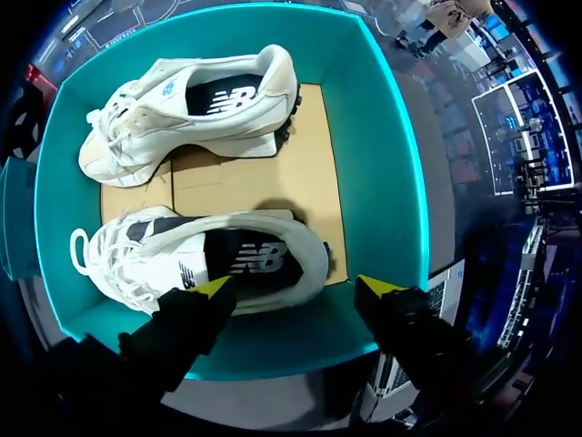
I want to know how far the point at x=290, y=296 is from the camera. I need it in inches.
4.9 inches
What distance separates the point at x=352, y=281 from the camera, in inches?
9.0 inches
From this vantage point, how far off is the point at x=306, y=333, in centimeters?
13.2 centimeters
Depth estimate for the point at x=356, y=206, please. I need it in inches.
8.0 inches
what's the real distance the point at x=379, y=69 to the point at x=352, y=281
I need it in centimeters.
23.7 centimeters
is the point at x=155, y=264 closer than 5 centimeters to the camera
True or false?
false
